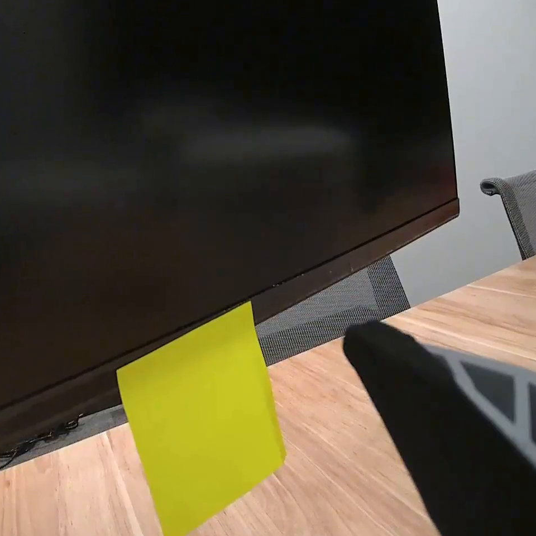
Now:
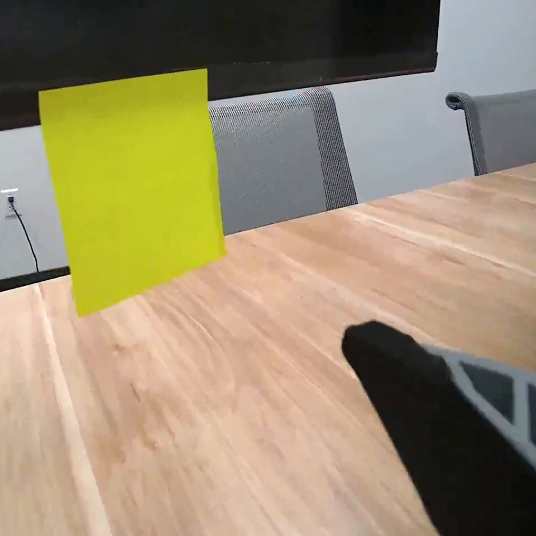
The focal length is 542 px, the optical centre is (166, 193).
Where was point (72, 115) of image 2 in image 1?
[143, 380]
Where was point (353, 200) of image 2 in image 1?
[405, 301]
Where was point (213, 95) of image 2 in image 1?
[259, 319]
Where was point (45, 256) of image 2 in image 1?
hidden
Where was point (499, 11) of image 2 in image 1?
[519, 80]
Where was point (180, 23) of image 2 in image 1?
[222, 271]
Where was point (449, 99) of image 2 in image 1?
[483, 186]
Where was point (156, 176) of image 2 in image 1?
[218, 410]
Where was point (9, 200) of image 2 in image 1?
hidden
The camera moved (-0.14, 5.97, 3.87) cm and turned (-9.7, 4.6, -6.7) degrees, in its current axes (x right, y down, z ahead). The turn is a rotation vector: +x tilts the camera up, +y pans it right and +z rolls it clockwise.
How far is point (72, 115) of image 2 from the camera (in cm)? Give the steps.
Same point in image 1: (143, 380)
Lens distortion: small
Corrected for the turn = (143, 380) rotated by (9.7, -4.6, 6.7) degrees = (85, 277)
Disparity in y = 277 - 115 = 162 px
Pixels from centre = 277 - 193 = 84 px
Depth = (focal length * move down - pixels from centre * move ahead) / disparity = (542 * 5.97 - 84 * 3.87) / 162 = (3235.74 - 325.08) / 162 = 2910.66 / 162 = 18.0 cm
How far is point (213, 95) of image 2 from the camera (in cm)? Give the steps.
Same point in image 1: (259, 319)
Lens distortion: small
Corrected for the turn = (259, 319) rotated by (9.7, -4.6, 6.7) degrees = (203, 232)
Disparity in y = 232 - 95 = 137 px
Pixels from centre = 232 - 193 = 39 px
Depth = (focal length * move down - pixels from centre * move ahead) / disparity = (542 * 5.97 - 39 * 3.87) / 137 = (3235.74 - 150.93) / 137 = 3084.81 / 137 = 22.5 cm
